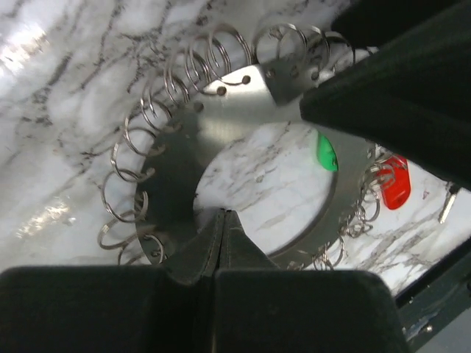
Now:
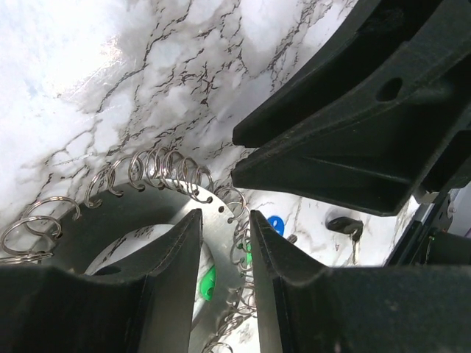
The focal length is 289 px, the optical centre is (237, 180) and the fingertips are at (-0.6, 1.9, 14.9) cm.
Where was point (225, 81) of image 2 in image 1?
out of view
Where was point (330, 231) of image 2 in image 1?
[425, 172]
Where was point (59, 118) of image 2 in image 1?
out of view
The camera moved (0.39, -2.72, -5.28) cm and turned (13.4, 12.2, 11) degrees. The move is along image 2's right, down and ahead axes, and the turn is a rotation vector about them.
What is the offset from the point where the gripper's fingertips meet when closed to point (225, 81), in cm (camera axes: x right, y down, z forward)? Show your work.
Match in image 1: out of view, so can't triangulate
Depth by eye ~ 18.7 cm
Right of the camera = (x - centre x) * depth / focal length = (225 - 237) * 18.7 / 289 = -0.8 cm
Down from the camera = (y - centre y) * depth / focal length = (81 - 180) * 18.7 / 289 = -6.4 cm
Offset = (right, down, depth) - fingertips = (-0.8, -6.4, 18.7) - (-0.6, 1.9, 14.9) = (-0.2, -8.3, 3.8) cm
Is that point where the fingertips would close? no
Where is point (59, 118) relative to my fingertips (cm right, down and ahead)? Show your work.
Match in image 1: out of view, so can't triangulate
Depth by eye ~ 13.4 cm
Right of the camera = (x - centre x) * depth / focal length = (59 - 237) * 13.4 / 289 = -8.3 cm
Down from the camera = (y - centre y) * depth / focal length = (118 - 180) * 13.4 / 289 = -2.9 cm
Offset = (right, down, depth) - fingertips = (-8.3, -2.9, 13.4) - (-0.6, 1.9, 14.9) = (-7.7, -4.8, -1.5) cm
Is that point where the fingertips would close? no
